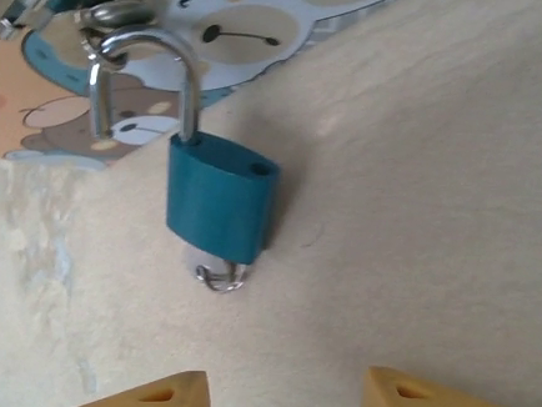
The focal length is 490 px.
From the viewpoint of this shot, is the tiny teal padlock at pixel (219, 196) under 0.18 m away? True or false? True.
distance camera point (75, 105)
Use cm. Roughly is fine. 12 cm.
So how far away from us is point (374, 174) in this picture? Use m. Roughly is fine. 0.10 m.
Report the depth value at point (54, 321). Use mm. 188 mm.
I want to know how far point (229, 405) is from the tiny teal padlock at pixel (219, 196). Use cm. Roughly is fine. 6 cm.
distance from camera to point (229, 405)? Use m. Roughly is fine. 0.12 m.
